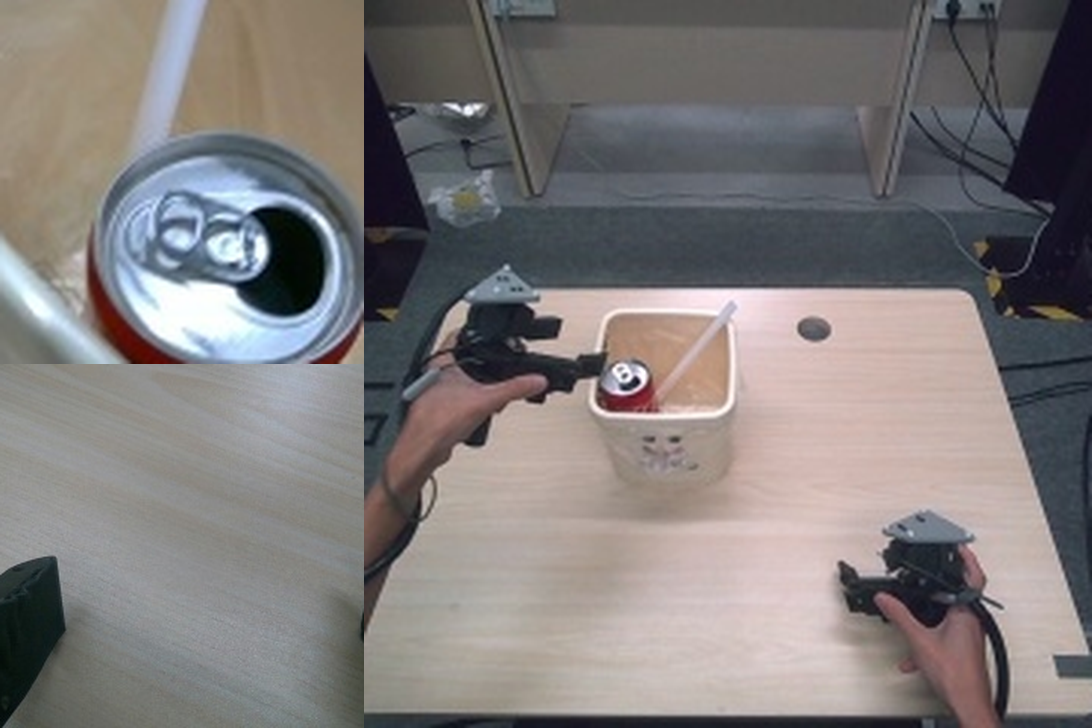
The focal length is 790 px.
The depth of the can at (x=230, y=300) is 157 millimeters.
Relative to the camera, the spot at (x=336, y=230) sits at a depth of 169 millimeters.
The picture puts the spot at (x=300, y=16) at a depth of 271 millimeters.
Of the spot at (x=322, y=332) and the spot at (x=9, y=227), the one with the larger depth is the spot at (x=9, y=227).
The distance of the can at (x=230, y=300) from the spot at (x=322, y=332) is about 18 millimeters.
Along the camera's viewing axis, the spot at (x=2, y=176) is 278 millimeters out.
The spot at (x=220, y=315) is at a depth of 155 millimeters.
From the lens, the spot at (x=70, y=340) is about 149 millimeters away.
